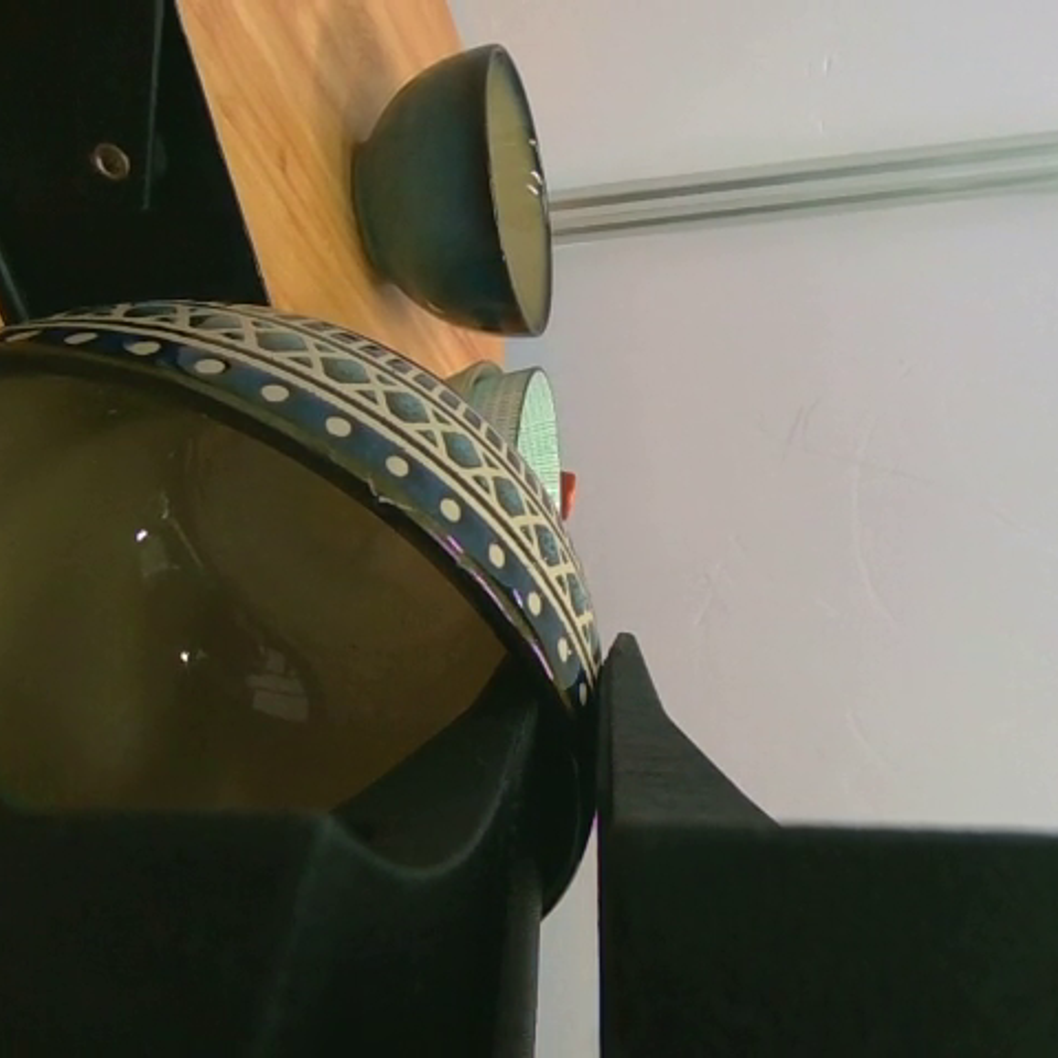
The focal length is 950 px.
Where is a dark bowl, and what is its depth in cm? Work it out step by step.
Location: (450, 170)
Opposite edges: (428, 69), (471, 328)
Apparent size = √((471 - 428)² + (328 - 69)²) = 263 px
Real size ≈ 10.4 cm
Depth = focal length · real size / apparent size = 950 · 10.4 / 263 = 37.6 cm
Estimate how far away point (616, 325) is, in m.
0.71
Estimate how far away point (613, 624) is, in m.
0.63
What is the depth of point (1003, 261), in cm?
68.3
